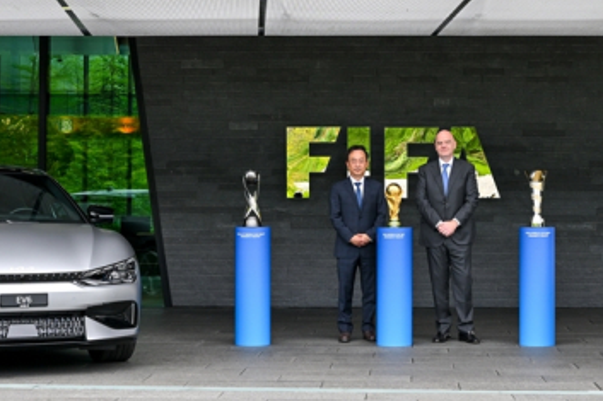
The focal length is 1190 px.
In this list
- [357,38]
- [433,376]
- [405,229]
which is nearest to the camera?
[433,376]

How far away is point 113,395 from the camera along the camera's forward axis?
320 inches

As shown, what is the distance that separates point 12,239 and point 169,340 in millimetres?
2879

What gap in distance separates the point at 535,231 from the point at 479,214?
13.7 feet

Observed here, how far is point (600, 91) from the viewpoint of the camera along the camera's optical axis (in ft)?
49.5

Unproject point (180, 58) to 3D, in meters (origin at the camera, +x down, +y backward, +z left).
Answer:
(-1.82, -15.56, 1.55)

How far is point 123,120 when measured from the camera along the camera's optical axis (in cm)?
1564

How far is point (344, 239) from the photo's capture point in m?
11.4

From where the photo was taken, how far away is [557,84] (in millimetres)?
15139

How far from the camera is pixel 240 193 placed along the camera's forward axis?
15458 mm

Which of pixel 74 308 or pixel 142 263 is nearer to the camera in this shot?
pixel 74 308

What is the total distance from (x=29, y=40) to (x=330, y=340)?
6.56 metres

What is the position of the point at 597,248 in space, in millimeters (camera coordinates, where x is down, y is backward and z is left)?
(613, -15051, -3785)

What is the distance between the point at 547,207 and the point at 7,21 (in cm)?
700

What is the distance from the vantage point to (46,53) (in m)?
15.8

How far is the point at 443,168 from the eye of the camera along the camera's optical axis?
36.6 feet

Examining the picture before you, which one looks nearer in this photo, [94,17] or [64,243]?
[64,243]

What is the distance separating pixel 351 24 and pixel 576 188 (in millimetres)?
4560

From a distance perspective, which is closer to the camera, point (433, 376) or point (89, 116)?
point (433, 376)

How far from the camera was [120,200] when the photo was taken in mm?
15593

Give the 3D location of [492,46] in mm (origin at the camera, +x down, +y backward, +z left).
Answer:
(-1982, -15237, -2460)

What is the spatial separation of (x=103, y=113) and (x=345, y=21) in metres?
4.83

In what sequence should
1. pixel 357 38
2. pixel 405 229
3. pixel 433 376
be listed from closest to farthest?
pixel 433 376 < pixel 405 229 < pixel 357 38
